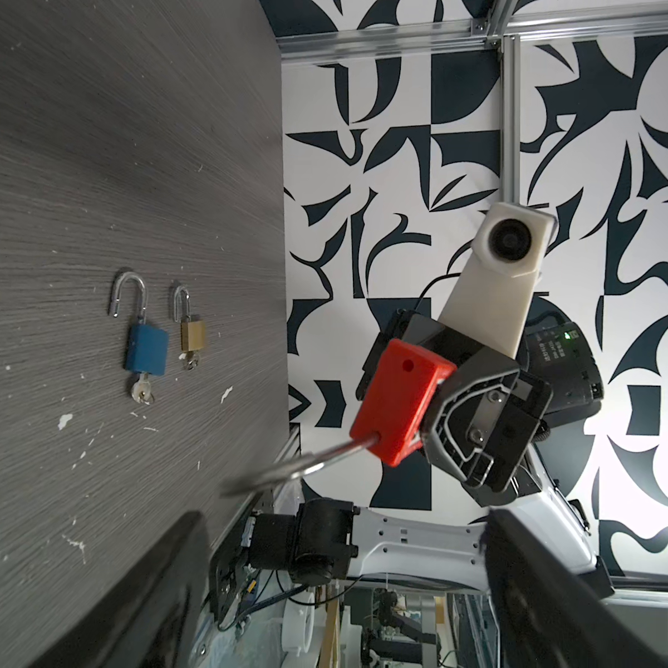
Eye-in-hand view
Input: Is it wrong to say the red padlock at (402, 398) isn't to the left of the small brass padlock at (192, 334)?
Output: no
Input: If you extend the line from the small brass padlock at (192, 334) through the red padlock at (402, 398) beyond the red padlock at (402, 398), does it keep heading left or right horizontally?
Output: right
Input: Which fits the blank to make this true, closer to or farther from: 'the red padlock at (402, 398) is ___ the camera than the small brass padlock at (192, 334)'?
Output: closer to
